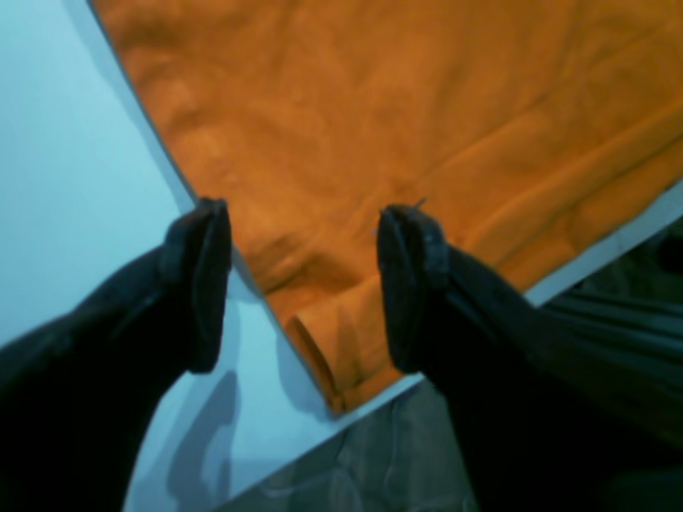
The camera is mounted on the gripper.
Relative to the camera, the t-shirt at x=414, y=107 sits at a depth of 21.5 cm.
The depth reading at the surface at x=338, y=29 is 19.6 cm.
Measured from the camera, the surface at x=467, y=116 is 22.7 cm away.
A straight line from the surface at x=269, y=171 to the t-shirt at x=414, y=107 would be 8.9 cm long.
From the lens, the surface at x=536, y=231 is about 24.1 cm away.
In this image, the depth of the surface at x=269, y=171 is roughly 18.5 cm.
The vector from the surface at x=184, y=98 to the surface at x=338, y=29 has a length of 8.5 cm.
